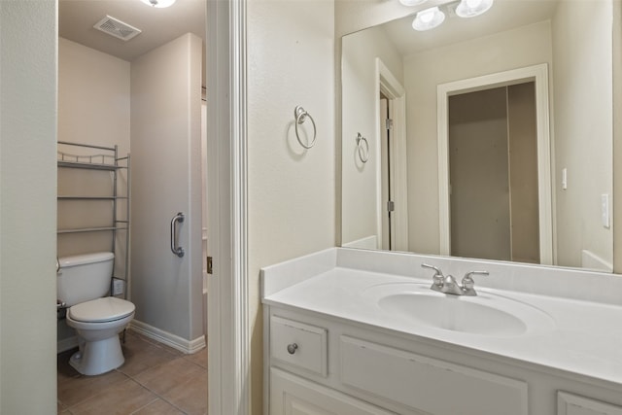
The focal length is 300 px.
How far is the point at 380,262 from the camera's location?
138 cm

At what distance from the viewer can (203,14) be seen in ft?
6.61

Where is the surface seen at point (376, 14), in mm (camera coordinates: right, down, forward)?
(307, -906, 1411)

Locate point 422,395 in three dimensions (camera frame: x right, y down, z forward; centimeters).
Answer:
(28, 47, 75)

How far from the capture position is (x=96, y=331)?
1.89 meters

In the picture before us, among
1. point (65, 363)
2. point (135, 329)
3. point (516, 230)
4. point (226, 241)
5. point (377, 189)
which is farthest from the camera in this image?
point (135, 329)

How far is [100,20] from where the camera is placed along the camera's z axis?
2.03 m

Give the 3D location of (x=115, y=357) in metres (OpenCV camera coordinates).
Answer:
(-1.32, 1.01, 2.03)

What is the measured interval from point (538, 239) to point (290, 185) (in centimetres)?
97

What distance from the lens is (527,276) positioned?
1086mm

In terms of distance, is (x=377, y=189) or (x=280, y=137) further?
(x=377, y=189)

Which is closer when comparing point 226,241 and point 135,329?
point 226,241

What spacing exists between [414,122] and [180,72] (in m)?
1.83

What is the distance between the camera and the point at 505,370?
668 millimetres

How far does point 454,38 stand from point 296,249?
1.12 metres

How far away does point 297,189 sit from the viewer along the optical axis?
1239mm

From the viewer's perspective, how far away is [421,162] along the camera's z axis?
54.4 inches

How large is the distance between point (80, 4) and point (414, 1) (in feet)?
6.56

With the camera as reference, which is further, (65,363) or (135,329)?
(135,329)

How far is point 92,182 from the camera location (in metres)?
2.45

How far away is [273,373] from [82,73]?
2701 millimetres

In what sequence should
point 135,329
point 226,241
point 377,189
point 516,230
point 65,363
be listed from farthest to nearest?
point 135,329 → point 65,363 → point 377,189 → point 516,230 → point 226,241

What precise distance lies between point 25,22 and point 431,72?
55.6 inches
